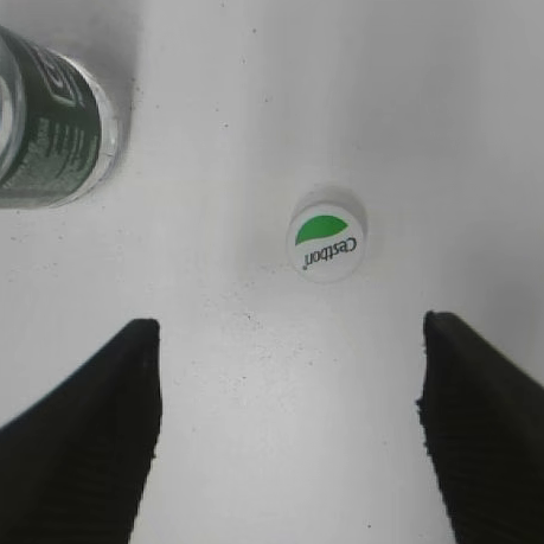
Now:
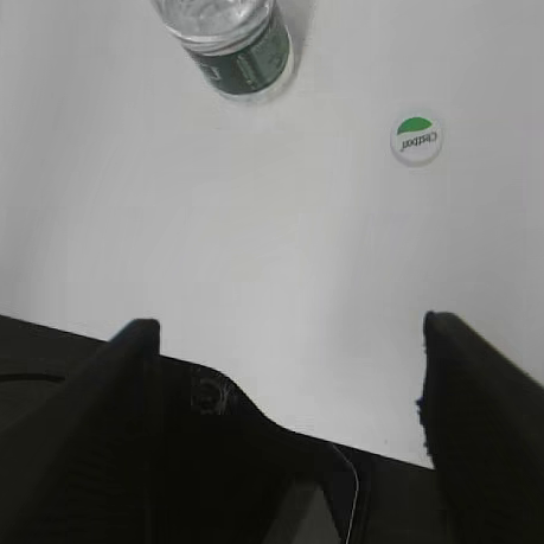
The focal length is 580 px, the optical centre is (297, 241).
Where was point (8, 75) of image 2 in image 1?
out of view
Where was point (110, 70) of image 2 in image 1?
out of view
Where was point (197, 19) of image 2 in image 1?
out of view
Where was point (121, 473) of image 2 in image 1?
on the gripper
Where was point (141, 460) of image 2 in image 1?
on the gripper
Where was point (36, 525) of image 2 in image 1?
on the gripper
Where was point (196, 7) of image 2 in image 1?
out of view
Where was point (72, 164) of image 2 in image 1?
out of view
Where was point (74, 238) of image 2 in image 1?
out of view
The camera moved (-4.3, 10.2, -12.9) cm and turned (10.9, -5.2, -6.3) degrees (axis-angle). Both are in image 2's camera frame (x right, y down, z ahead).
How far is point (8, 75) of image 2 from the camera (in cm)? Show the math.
Match in image 1: out of view, so can't triangulate
Depth ≈ 40.5 cm
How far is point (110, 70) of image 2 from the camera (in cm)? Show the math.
Match in image 1: out of view, so can't triangulate
Depth ≈ 39.4 cm
